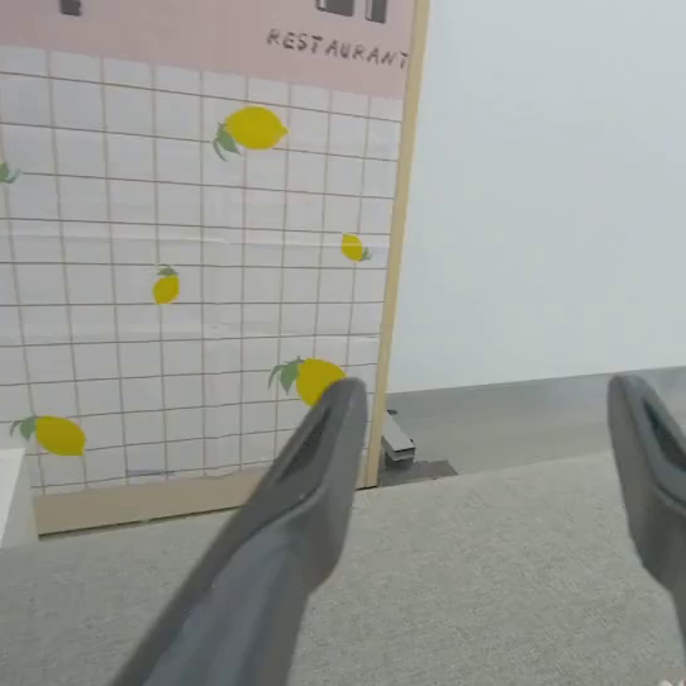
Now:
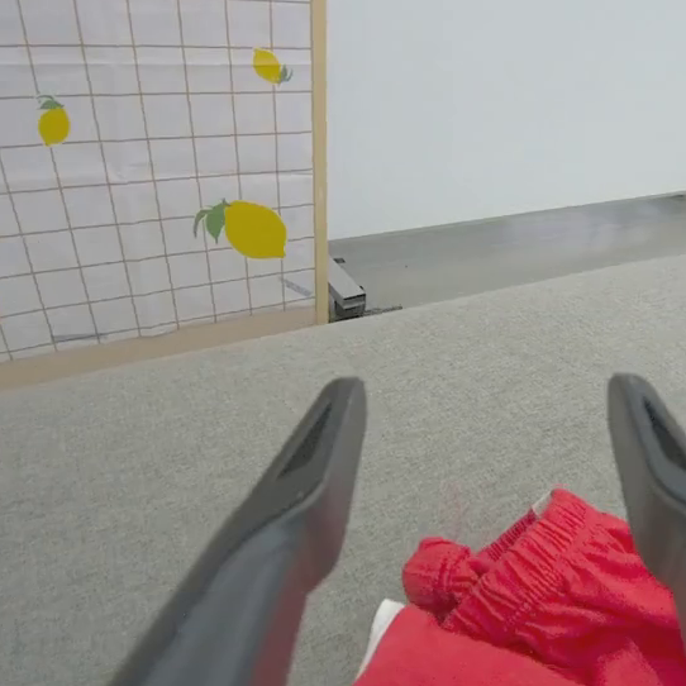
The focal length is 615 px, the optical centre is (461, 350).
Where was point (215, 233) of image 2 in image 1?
[287, 386]
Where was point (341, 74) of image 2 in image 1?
[410, 251]
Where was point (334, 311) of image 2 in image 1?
[384, 462]
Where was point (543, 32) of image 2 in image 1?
[592, 221]
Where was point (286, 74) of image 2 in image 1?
[367, 254]
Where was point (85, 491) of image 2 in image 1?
hidden
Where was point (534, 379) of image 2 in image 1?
[577, 557]
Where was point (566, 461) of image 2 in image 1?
[605, 642]
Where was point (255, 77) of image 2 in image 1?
[340, 256]
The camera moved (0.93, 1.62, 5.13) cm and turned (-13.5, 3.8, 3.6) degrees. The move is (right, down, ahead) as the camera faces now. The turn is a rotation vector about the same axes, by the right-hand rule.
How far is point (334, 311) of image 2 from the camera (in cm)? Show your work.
Match in image 1: (384, 462)
Lens distortion: small
Corrected for the turn = (384, 462) rotated by (13.5, -3.8, -3.6) degrees = (346, 322)
Parallax in x = 346 − 334 = 12 px
Pixels from centre = 346 − 461 = -115 px
Depth = (focal length × move right − pixels from centre × move ahead) / parallax = (615 × 0.93 − (-115) × 5.13) / 12 = (571.95 − (-589.95)) / 12 = 1161.9 / 12 = 96.8 cm
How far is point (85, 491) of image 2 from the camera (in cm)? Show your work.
Match in image 1: hidden, so can't triangulate
Estimated depth ≈ 25.6 cm
